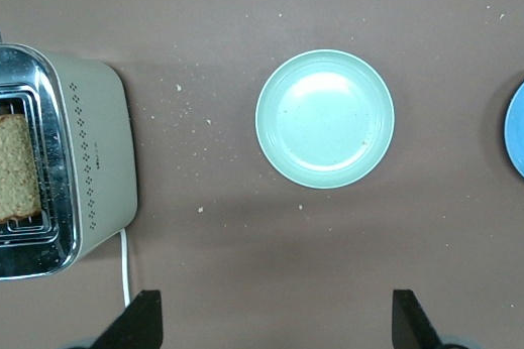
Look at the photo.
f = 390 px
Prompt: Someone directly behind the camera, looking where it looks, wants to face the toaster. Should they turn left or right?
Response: left

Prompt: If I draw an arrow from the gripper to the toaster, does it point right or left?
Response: left

